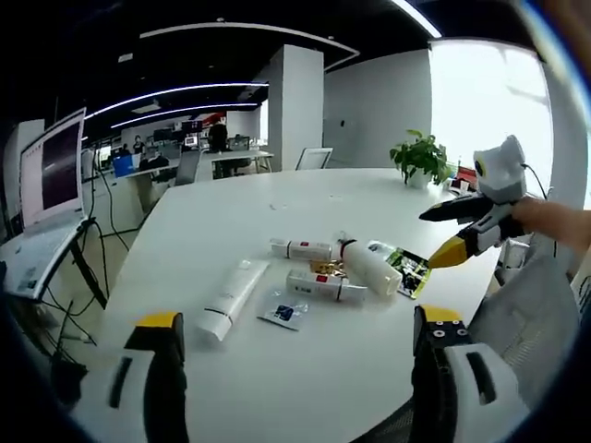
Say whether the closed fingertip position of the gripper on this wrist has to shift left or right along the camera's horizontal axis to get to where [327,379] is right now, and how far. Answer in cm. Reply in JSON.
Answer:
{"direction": "right", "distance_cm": 3.3}

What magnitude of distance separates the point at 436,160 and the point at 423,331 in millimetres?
1073

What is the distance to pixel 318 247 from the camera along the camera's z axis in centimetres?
36.1

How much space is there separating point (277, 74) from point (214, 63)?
1.655 metres

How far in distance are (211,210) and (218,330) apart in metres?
0.489

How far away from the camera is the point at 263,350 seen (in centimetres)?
19.5

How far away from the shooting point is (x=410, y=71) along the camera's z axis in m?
1.826

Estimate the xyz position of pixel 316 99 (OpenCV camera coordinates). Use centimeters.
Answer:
(27.7, -198.7, 273.6)

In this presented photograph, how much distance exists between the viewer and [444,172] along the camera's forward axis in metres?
0.842

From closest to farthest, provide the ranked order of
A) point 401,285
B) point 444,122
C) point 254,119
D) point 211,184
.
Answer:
point 401,285 → point 211,184 → point 444,122 → point 254,119

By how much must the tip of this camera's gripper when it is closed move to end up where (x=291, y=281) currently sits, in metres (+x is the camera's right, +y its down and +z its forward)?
(-0.010, 0.043, 0.162)

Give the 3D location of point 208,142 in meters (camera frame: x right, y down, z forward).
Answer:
(-2.170, -1.858, 4.011)

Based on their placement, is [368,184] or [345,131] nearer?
[368,184]

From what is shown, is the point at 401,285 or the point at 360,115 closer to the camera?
the point at 401,285

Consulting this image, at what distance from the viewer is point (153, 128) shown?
4.374 m

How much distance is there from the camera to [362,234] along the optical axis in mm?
468

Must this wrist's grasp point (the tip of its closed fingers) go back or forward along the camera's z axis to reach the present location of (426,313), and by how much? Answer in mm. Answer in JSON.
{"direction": "back", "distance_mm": 41}

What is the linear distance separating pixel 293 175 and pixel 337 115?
298.5cm

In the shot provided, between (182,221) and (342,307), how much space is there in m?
0.517

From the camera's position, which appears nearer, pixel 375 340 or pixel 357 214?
pixel 375 340

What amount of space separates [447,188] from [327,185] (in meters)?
0.879

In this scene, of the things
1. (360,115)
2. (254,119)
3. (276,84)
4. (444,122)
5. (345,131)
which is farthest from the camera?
(254,119)

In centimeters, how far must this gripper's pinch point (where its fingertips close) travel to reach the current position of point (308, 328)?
14.1

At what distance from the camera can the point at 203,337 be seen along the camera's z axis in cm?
20.0

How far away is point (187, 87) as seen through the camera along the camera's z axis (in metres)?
3.327

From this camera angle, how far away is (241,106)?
5465 millimetres

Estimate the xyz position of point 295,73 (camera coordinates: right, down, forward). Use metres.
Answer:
(-0.052, -2.289, 2.393)
